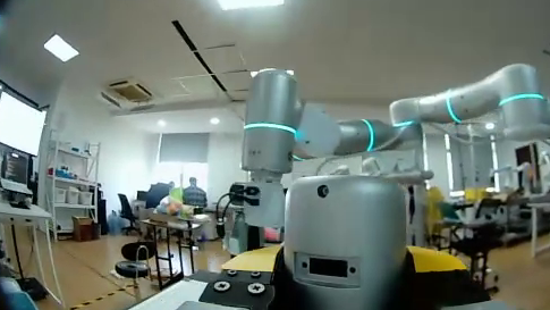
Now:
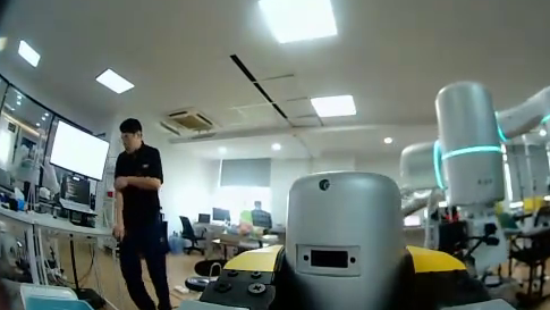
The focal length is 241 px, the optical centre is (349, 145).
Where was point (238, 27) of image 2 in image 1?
out of view
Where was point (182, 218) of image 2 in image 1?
[120, 196]
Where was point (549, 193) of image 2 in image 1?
[491, 185]
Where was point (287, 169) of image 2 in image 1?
[225, 145]
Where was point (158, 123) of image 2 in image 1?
[99, 93]
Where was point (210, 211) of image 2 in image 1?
[148, 188]
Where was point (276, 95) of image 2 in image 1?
[215, 66]
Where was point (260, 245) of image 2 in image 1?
[189, 226]
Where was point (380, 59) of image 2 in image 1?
[326, 35]
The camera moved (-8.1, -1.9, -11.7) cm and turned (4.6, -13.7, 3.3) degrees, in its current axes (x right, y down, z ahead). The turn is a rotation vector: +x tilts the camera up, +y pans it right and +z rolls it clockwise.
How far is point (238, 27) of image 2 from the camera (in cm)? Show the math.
Match in image 1: out of view, so can't triangulate
Estimated depth ≈ 191.0 cm
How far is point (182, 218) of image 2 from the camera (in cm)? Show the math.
Match in image 1: (120, 196)
Lens distortion: too large to triangulate
Estimated depth ≈ 412.9 cm
